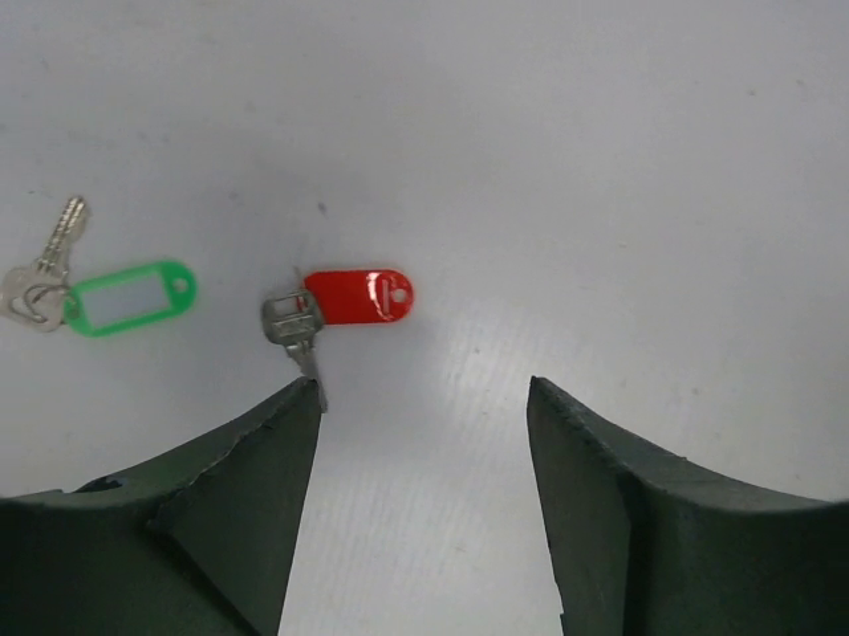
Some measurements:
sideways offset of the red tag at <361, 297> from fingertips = 27 millimeters to the left
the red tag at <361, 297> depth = 216 millimeters
